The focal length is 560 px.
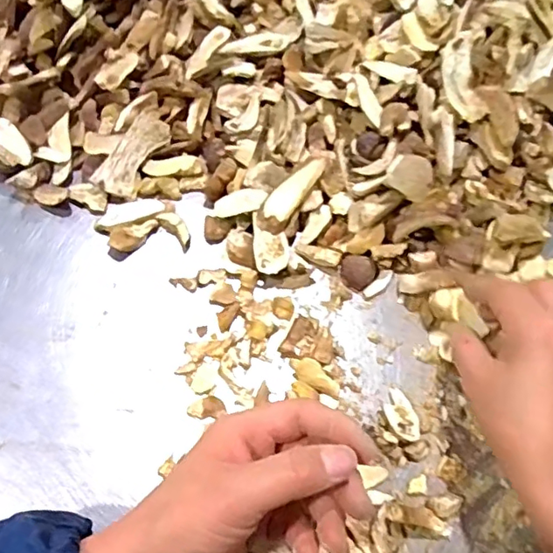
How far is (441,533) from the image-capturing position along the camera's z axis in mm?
333

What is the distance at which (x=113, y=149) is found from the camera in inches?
16.06

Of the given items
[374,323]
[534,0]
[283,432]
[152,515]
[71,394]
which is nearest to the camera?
[152,515]

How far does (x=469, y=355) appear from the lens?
0.342 metres

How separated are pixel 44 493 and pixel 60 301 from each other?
126 mm

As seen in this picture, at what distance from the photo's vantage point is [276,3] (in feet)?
1.637

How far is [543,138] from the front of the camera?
0.440 metres

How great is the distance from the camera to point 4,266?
37.9 centimetres

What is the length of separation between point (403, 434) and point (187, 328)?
0.510ft

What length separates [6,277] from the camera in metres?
0.375

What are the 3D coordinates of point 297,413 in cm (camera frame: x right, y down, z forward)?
(1.0, 7.0, 28.2)

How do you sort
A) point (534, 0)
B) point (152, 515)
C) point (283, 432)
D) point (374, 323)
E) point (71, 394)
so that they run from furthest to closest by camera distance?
1. point (534, 0)
2. point (374, 323)
3. point (71, 394)
4. point (283, 432)
5. point (152, 515)

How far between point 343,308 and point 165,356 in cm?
12.9

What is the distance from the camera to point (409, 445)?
0.355 meters

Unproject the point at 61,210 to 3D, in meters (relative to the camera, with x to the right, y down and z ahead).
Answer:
(-0.160, -0.049, 0.403)

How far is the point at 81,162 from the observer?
415 mm

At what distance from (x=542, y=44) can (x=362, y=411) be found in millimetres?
309

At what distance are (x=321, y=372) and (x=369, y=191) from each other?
13.2 centimetres

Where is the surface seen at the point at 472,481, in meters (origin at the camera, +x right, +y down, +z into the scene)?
(0.121, 0.128, 0.354)

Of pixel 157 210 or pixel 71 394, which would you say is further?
pixel 157 210

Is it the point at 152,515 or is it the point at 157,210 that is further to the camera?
the point at 157,210

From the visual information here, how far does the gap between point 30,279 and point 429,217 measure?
27.7 centimetres
